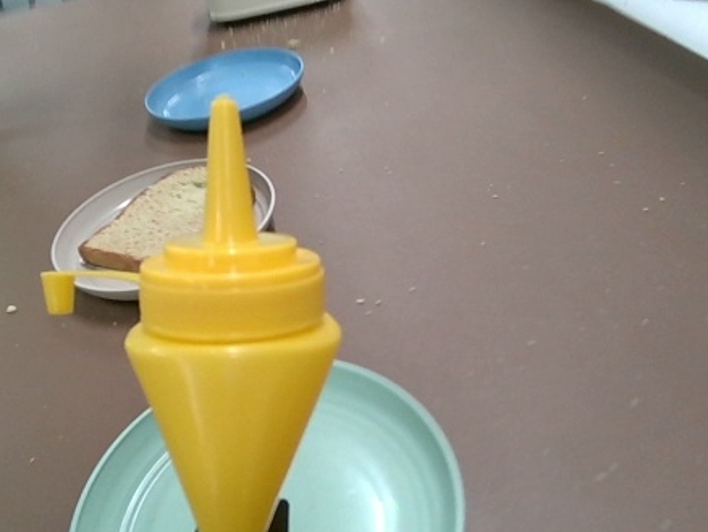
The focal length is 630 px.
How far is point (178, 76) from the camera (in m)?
0.815
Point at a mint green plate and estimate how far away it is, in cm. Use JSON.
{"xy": [372, 492], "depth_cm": 32.6}
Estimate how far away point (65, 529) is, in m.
0.352
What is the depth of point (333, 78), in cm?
77.1
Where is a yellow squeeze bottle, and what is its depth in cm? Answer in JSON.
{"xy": [231, 346], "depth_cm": 11.3}
